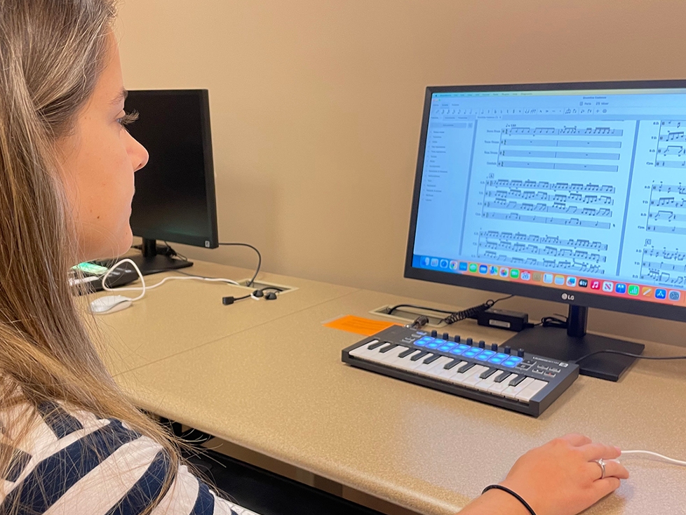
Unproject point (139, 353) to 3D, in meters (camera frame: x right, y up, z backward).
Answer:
(-0.36, -0.17, -1.08)

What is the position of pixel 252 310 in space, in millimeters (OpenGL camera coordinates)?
(-197, -115, -1353)

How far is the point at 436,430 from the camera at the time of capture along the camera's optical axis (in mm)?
812

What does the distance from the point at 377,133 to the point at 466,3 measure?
1.10 feet

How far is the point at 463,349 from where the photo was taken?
1017 millimetres

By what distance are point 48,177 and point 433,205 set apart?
0.79m

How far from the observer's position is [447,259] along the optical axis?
1.18 meters

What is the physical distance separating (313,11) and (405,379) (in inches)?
38.8

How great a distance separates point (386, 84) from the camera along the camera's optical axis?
4.78ft

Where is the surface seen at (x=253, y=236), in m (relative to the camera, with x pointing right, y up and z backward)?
(-0.26, 0.06, -1.79)

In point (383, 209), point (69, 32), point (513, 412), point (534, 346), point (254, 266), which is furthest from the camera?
point (254, 266)

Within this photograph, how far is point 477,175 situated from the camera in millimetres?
1139

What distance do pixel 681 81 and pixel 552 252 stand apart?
32cm

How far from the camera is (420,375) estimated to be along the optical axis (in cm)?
95

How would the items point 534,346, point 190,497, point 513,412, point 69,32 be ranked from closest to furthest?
1. point 190,497
2. point 69,32
3. point 513,412
4. point 534,346

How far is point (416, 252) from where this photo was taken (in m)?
1.22

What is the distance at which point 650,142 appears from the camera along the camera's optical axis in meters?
0.98

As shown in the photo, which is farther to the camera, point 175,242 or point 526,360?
point 175,242

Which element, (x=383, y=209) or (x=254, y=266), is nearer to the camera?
(x=383, y=209)

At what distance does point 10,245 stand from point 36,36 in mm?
179

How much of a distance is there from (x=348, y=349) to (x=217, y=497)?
53cm

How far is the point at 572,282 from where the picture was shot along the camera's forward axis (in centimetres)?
105

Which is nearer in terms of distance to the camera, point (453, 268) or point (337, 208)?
point (453, 268)
